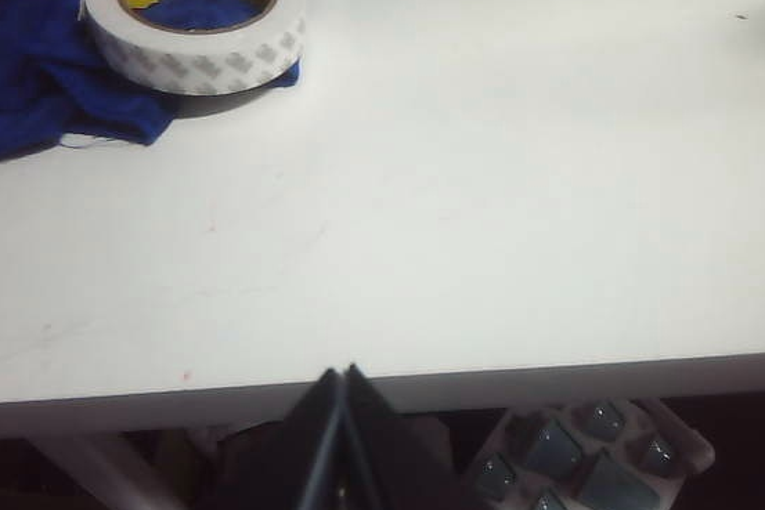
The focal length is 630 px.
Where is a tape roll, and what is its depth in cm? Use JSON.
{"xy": [240, 57], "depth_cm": 31.2}
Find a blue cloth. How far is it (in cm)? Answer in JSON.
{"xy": [18, 78], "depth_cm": 34.9}
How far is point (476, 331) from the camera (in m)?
0.247
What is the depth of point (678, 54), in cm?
33.1
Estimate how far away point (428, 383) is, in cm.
24.0
